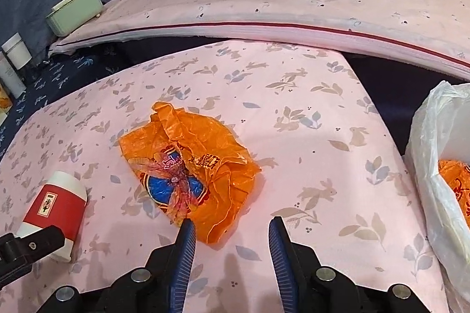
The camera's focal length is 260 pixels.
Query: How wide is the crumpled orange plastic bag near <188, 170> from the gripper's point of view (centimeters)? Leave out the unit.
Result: 8.9
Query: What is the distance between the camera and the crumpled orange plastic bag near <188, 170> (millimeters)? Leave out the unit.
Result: 218
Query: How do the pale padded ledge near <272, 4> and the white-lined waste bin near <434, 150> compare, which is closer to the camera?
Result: white-lined waste bin
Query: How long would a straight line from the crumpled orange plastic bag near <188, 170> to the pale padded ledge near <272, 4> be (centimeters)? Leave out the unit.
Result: 28.6
